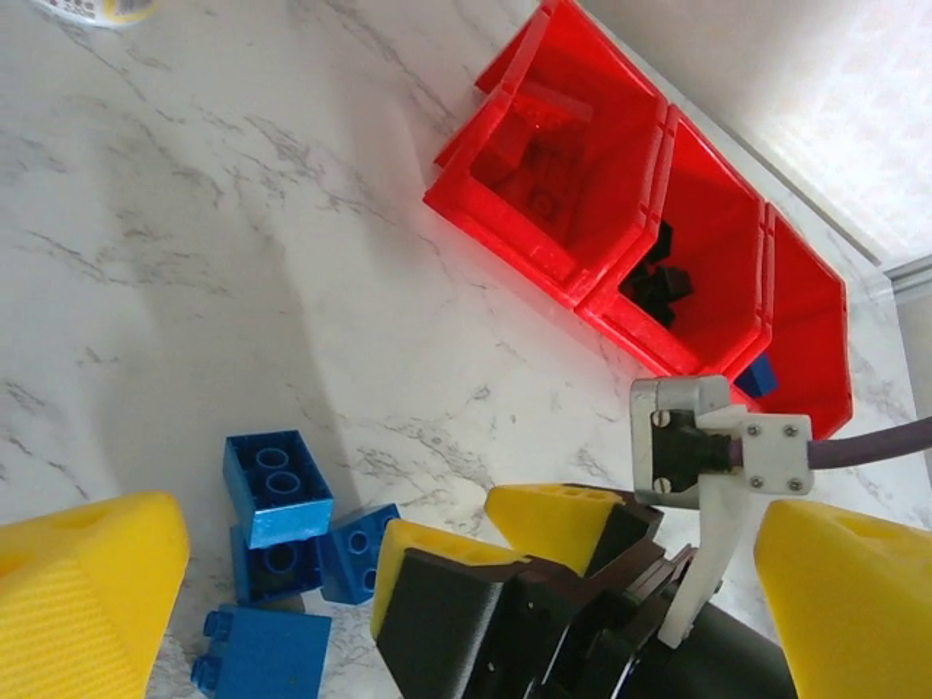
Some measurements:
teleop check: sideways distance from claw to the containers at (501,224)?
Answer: 0.017 m to the right or so.
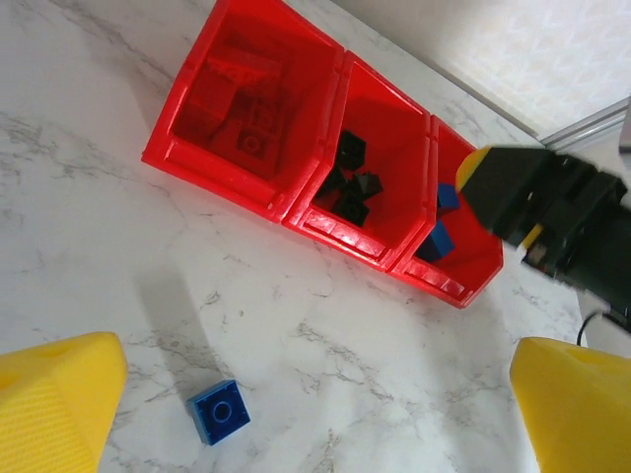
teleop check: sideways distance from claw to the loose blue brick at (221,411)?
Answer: 0.068 m to the left or so.
